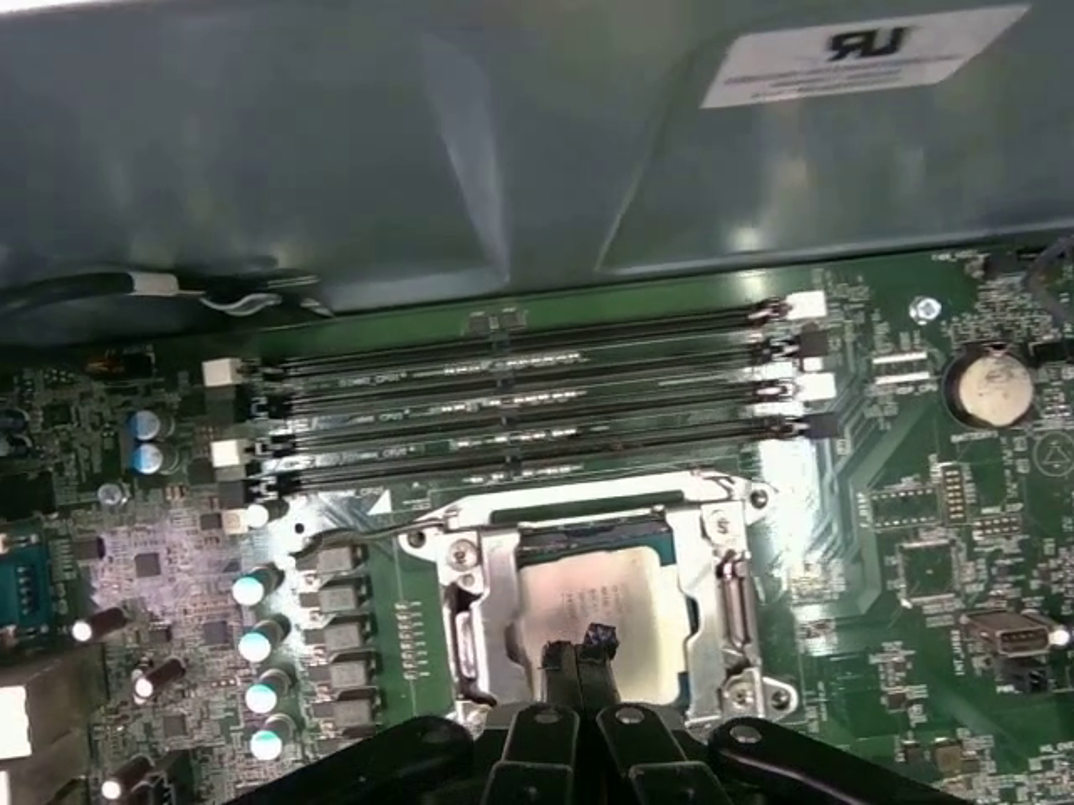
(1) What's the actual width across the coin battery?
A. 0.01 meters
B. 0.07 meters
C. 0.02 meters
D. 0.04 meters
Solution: C.
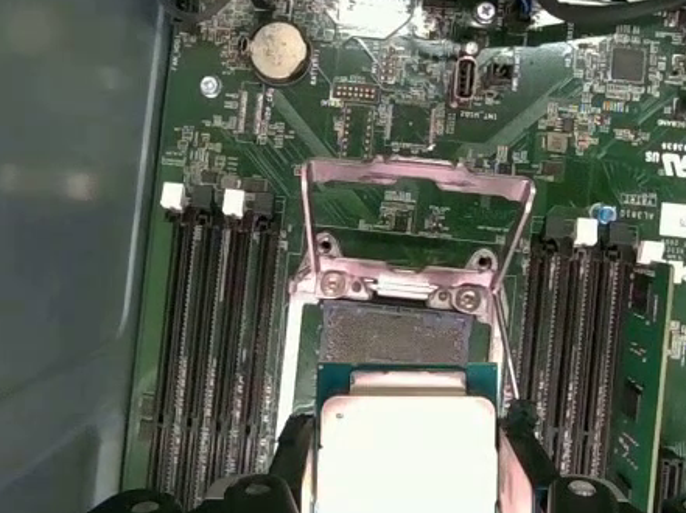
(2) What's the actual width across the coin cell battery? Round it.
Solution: 0.02 meters
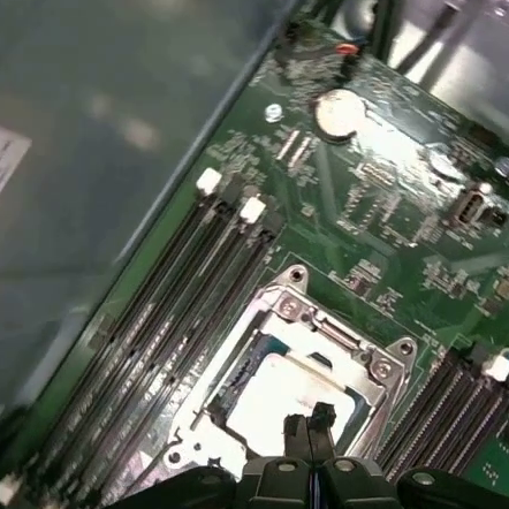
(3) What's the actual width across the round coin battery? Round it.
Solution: 0.02 meters
